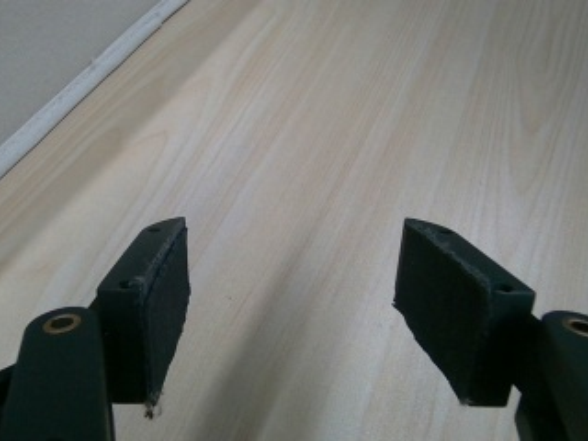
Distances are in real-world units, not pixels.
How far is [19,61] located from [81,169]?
0.050m

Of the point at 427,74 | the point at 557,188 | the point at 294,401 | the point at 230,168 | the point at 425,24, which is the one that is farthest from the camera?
the point at 425,24

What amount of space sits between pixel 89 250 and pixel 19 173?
0.172ft

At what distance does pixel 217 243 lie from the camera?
16.8 cm

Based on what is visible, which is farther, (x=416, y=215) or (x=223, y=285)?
(x=416, y=215)

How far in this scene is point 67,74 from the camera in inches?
7.13

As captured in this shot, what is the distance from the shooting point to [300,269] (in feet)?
0.554

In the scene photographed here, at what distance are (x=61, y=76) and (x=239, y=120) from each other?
87mm

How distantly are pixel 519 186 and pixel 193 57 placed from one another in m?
0.182

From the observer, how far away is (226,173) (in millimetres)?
185

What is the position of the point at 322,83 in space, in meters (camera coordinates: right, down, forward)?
(0.015, -0.075, 0.221)

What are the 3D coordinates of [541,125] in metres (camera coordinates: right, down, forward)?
(0.134, -0.052, 0.229)

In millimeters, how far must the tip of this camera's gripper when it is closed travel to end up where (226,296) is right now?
57

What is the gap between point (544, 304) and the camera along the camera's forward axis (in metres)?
0.178

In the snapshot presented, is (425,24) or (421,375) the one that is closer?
(421,375)

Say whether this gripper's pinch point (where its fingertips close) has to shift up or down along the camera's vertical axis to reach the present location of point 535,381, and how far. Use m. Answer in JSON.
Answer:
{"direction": "down", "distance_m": 0.019}

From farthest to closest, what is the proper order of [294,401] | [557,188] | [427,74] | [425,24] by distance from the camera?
[425,24], [427,74], [557,188], [294,401]

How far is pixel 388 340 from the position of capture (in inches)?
6.32

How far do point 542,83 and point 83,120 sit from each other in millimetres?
257

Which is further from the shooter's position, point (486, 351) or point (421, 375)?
point (421, 375)

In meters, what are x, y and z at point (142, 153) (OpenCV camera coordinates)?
(-0.072, -0.032, 0.183)

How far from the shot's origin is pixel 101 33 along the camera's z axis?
0.625ft

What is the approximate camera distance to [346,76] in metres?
0.226

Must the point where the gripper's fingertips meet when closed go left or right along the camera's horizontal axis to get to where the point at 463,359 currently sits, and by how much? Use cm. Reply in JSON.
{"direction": "right", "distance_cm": 3.2}

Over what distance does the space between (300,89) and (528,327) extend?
17.4cm

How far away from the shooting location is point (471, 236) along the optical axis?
0.189 meters

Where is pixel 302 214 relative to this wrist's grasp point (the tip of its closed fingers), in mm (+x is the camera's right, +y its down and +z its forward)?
(4, -10, 67)
